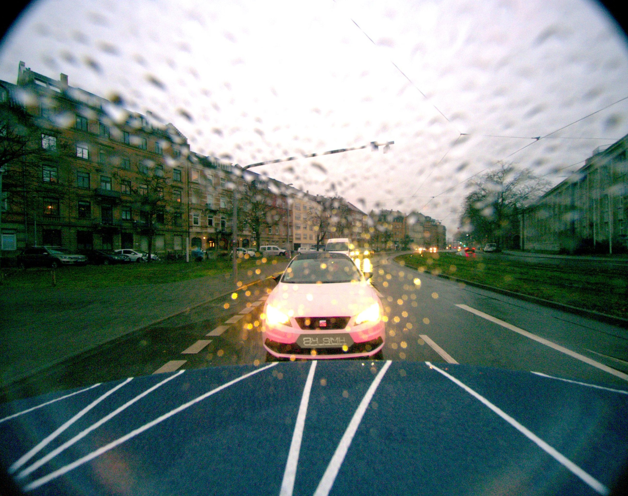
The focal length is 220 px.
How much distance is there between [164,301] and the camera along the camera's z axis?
7.08 meters

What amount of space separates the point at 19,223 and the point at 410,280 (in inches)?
1448

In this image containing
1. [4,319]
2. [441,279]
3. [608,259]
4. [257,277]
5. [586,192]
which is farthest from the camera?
[586,192]

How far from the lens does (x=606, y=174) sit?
27.7 metres

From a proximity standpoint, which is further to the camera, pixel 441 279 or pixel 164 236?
pixel 164 236

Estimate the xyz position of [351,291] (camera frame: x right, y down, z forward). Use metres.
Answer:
(0.59, 0.68, 3.61)

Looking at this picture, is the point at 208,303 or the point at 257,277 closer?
the point at 208,303

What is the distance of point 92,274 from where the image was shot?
1350 cm

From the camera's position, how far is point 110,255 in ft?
61.4

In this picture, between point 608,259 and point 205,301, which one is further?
point 608,259

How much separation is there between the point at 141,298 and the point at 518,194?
5838 centimetres

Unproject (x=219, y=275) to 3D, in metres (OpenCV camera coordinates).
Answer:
(-5.74, 1.47, 13.18)

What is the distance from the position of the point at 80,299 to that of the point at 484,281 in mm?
14293

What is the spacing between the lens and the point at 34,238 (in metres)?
23.2

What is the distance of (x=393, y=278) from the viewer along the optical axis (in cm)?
1134

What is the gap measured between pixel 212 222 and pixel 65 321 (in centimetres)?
4376

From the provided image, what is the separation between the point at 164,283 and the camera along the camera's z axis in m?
10.3

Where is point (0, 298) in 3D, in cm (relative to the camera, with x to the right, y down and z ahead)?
(-1012, 155, 709)

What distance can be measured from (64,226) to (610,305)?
40711 millimetres

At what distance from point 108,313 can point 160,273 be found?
9506 millimetres

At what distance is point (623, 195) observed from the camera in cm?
2434

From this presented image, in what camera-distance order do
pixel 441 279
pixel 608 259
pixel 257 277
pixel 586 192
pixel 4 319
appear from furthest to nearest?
pixel 586 192 > pixel 608 259 > pixel 257 277 > pixel 441 279 > pixel 4 319

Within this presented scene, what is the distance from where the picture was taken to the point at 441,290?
8.03 metres
